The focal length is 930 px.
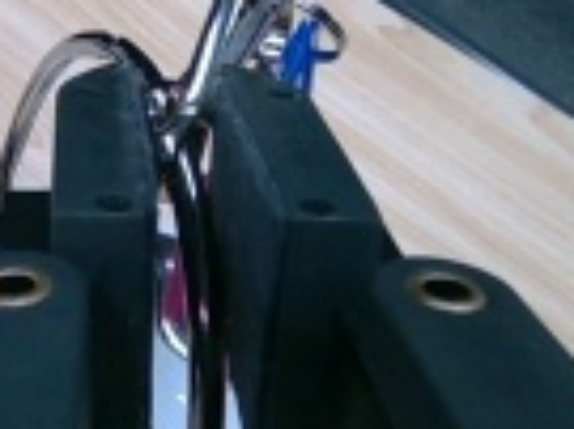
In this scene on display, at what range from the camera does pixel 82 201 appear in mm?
79

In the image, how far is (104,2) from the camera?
417 mm

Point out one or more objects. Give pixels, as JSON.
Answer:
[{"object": "clip", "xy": [261, 6]}]

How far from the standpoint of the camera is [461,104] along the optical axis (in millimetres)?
414

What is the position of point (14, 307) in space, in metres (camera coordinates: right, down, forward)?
(-0.021, 0.007, 0.069)

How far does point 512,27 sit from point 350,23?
107.9cm

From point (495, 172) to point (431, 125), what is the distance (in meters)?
0.032

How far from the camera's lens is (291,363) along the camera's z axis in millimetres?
84

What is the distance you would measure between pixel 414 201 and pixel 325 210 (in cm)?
30.2

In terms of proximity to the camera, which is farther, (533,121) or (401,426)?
(533,121)

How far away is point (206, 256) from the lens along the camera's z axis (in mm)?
97

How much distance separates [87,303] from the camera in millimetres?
71

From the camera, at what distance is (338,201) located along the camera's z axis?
0.081 meters

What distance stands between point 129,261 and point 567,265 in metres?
0.316

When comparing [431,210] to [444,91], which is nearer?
[431,210]

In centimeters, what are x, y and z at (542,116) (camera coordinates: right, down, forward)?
(10.5, -4.3, 41.9)

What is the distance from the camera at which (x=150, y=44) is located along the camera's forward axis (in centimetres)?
40.6

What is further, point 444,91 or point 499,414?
point 444,91
